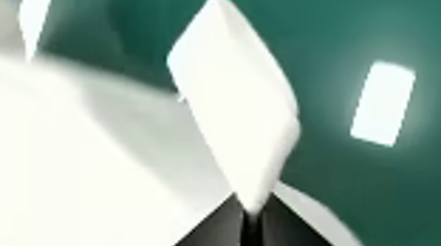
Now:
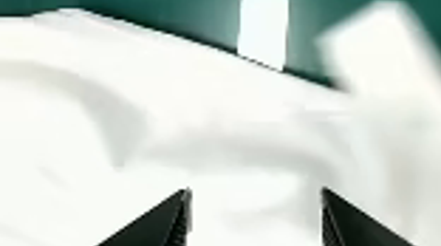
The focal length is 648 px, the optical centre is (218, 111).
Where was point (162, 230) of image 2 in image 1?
on the gripper
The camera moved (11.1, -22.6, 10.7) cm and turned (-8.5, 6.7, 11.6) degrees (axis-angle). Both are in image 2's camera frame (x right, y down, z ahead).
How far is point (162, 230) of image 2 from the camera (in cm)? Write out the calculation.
In image 1: it moves with the camera, so can't triangulate
Estimated depth ≈ 13.9 cm
